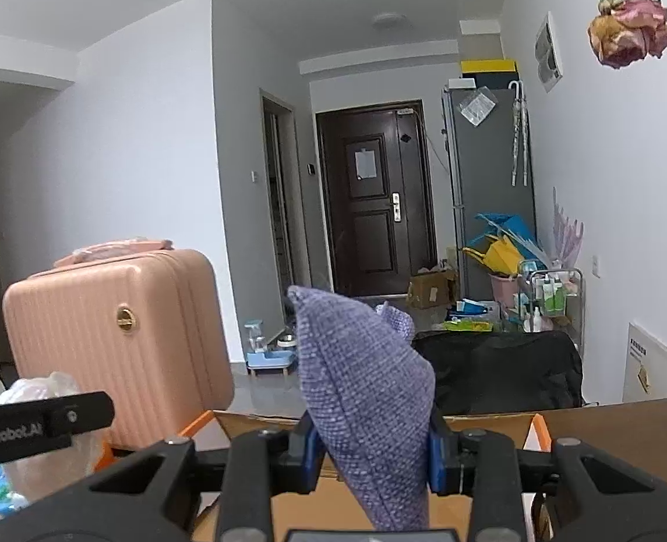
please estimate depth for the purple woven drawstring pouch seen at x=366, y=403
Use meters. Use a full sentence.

From where the picture was taken, the purple woven drawstring pouch seen at x=366, y=403 is about 0.10 m away.

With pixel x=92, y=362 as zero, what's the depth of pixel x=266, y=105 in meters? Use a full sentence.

The camera's distance to pixel x=266, y=105 is greater than its distance to pixel x=92, y=362 by 3.14 m.

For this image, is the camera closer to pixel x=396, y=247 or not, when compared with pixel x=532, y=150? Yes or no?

No

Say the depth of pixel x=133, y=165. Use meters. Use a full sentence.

From the look of it, pixel x=133, y=165 is 2.83 m from the camera.

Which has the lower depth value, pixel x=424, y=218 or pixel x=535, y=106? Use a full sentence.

Looking at pixel x=424, y=218 and pixel x=535, y=106, the camera sits closer to pixel x=535, y=106.

